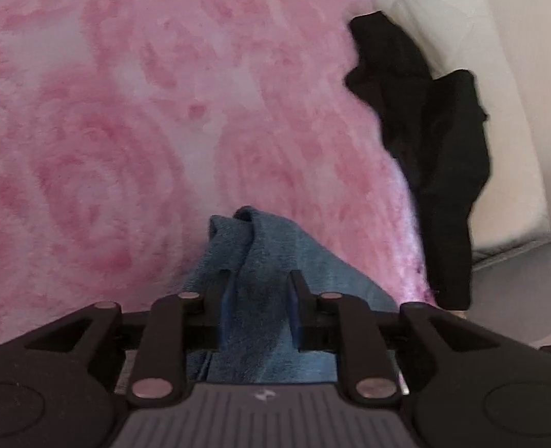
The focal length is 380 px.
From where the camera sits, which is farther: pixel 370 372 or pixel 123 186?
pixel 123 186

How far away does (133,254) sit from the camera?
188 millimetres

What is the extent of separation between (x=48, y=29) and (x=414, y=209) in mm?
566

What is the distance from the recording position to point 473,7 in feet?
2.072

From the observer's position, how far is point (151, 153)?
8.06 inches

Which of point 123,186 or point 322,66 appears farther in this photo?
point 322,66

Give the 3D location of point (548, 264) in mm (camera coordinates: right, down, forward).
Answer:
(612, 106, 693)

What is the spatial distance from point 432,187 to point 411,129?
98mm

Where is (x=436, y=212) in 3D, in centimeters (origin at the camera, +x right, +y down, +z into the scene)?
(26.1, -1.4, 57.8)

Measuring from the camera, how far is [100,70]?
0.587 feet

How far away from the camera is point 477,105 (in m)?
0.572

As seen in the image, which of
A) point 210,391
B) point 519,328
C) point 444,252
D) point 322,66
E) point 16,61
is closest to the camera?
point 210,391

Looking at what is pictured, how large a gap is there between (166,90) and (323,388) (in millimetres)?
206

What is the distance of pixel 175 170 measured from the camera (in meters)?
0.218

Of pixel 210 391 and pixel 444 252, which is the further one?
pixel 444 252

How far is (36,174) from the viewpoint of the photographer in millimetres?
146

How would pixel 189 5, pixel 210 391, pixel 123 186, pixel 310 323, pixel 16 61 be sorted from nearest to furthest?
pixel 210 391 → pixel 310 323 → pixel 16 61 → pixel 123 186 → pixel 189 5

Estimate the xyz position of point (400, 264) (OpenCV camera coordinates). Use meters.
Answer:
(0.166, 0.056, 0.489)

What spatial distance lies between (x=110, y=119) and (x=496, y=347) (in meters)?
0.195

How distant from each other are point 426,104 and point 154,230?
508mm

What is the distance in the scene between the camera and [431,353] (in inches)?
2.84

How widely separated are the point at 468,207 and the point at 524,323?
1.391 feet

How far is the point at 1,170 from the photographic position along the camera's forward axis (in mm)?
131
